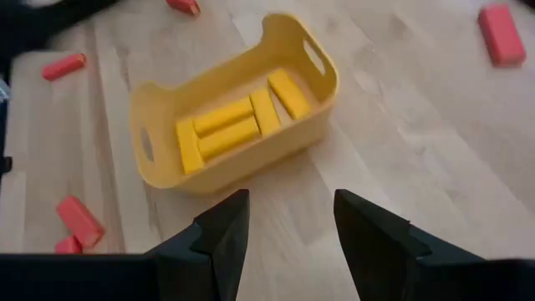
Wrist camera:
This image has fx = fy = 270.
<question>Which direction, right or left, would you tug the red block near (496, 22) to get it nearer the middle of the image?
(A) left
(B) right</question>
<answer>A</answer>
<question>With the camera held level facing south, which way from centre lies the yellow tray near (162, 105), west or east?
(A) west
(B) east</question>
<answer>B</answer>
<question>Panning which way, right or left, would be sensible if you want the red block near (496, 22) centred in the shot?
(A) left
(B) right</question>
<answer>B</answer>
